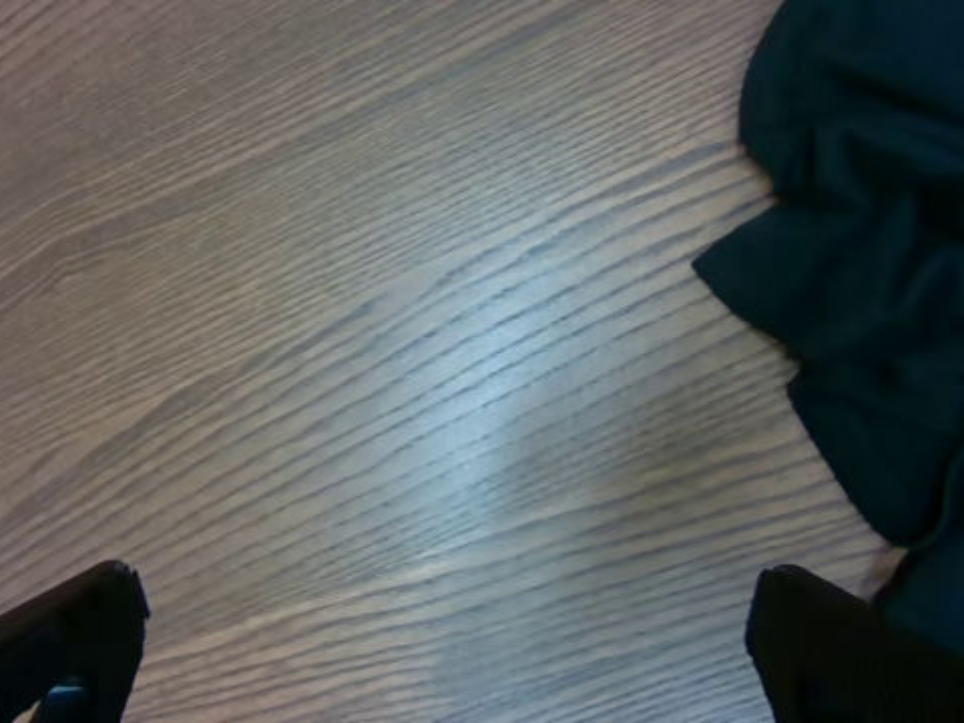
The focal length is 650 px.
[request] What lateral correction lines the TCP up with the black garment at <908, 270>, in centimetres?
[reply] Right by 17.3 centimetres.
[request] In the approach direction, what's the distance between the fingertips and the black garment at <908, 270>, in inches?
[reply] 6.5 inches.
